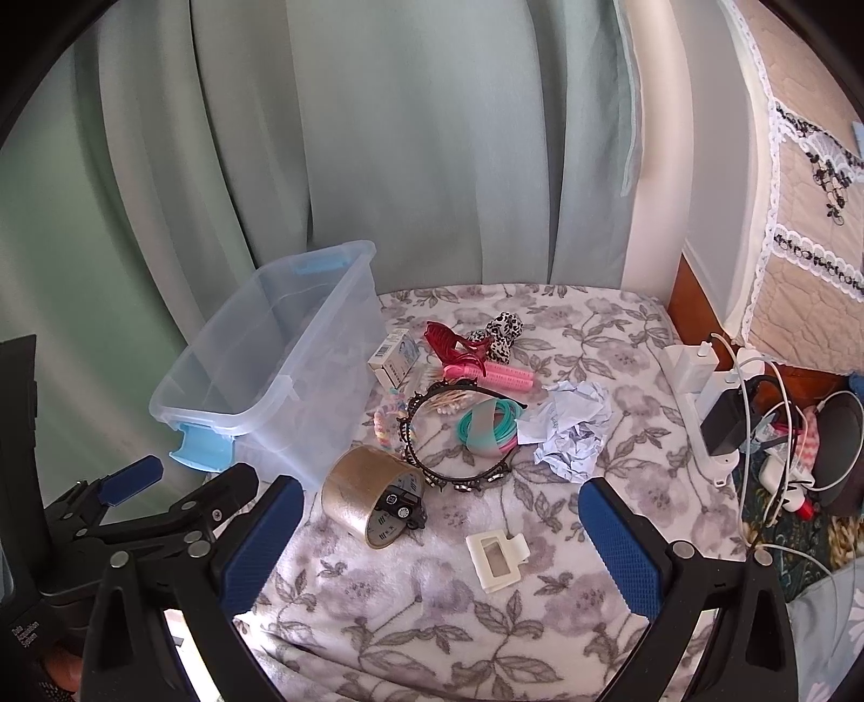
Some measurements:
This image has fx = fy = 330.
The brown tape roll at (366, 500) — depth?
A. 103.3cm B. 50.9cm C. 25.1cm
C. 25.1cm
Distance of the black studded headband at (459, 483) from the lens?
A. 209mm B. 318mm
B. 318mm
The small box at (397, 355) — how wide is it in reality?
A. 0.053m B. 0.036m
A. 0.053m
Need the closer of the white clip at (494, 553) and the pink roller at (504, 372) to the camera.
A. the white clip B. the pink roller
A. the white clip
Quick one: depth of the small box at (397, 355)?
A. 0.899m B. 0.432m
B. 0.432m
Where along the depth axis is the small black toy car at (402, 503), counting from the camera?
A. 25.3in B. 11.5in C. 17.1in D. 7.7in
B. 11.5in
